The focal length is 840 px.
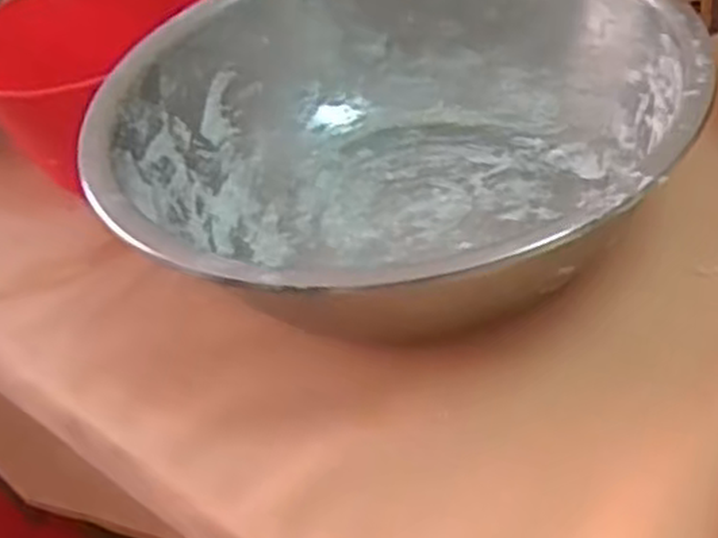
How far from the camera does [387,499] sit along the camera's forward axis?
0.40 meters

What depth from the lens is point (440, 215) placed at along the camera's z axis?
21.42 inches

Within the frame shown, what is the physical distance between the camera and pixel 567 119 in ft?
1.90

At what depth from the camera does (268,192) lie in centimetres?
59.5

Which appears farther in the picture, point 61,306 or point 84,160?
point 61,306

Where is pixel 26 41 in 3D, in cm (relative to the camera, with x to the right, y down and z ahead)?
(-23.4, -16.3, 66.5)

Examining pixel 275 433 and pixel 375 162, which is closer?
pixel 275 433

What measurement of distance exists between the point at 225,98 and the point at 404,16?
14.1cm

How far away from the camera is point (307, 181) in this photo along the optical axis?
1.970 feet

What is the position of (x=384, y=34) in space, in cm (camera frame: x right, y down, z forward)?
(2.1, -17.1, 62.7)

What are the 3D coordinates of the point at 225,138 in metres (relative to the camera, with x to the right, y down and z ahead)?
(-0.087, -0.087, 0.594)

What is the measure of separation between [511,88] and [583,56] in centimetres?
6.5

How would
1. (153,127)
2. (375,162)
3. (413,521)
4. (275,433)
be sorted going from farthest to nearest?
1. (375,162)
2. (153,127)
3. (275,433)
4. (413,521)

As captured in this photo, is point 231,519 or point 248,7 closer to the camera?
point 231,519

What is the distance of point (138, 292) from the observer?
1.758 feet

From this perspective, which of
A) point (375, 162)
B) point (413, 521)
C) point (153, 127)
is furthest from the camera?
point (375, 162)

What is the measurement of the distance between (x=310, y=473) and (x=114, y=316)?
0.18 metres

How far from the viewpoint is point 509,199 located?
0.54 m

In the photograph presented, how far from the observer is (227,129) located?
0.60 metres

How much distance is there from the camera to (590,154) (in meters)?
0.55

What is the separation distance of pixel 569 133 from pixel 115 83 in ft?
0.94

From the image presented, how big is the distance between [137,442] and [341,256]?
0.16 meters

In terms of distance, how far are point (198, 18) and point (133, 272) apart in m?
0.17
